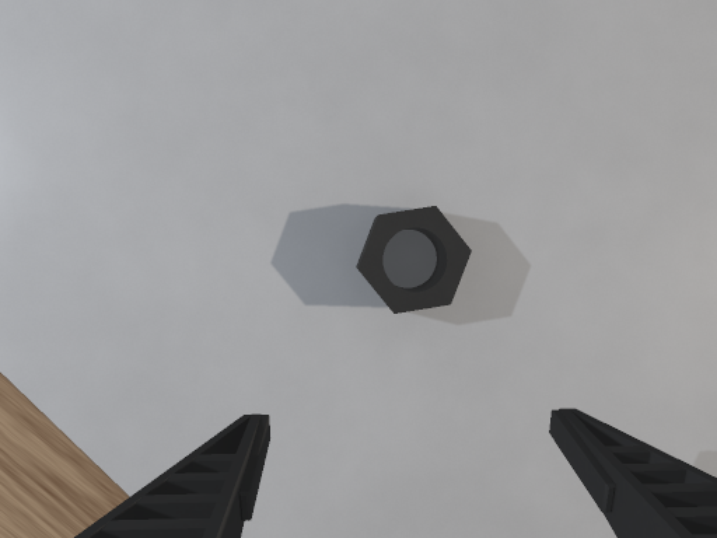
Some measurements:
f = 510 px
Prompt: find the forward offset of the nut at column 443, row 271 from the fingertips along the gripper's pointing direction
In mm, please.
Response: 93 millimeters along the approach axis.

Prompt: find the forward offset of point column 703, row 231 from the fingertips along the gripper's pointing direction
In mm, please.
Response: 115 millimeters along the approach axis.

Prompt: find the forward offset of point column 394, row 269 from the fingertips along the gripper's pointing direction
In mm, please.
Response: 109 millimeters along the approach axis.

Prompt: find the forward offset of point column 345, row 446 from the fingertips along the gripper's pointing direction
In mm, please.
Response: 91 millimeters along the approach axis.

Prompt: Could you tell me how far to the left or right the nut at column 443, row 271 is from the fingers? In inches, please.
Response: 0.9 inches right or so.

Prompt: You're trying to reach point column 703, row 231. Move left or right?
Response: Pretty sure it's right.

